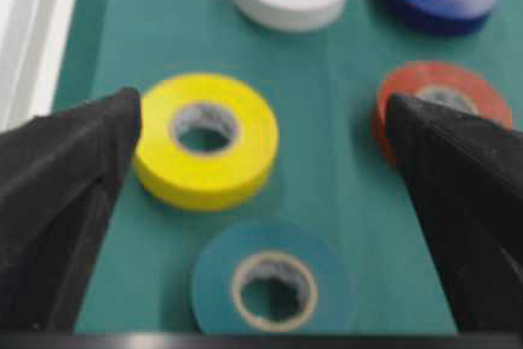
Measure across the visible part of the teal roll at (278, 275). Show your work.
True size ≈ 6.8 cm
Edge pixels: (192, 277), (347, 275)
Apparent size = sqrt((347 - 192)^2 + (277 - 275)^2) = 155 px
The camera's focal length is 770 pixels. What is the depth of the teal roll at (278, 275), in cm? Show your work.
Distance = focal length * true size / apparent size = 770 * 6.8 / 155 = 33.8 cm
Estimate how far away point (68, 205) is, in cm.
14.1
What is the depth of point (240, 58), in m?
0.449
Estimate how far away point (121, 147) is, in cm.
15.5
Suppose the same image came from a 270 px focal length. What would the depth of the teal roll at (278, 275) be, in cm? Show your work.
Distance = focal length * true size / apparent size = 270 * 6.8 / 155 = 11.8 cm
